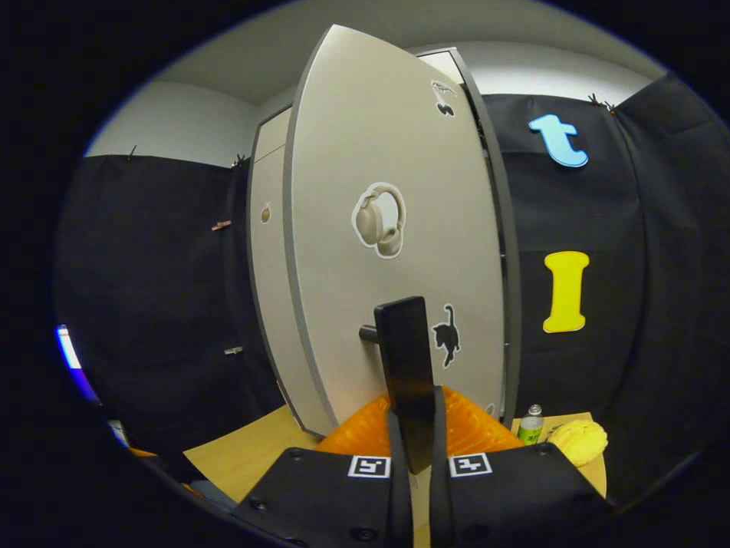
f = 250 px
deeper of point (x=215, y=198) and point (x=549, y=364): point (x=215, y=198)
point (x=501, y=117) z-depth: 0.665 m
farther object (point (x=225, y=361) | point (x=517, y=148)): point (x=225, y=361)
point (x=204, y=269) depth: 1.027 m
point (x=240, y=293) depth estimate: 1.126 m
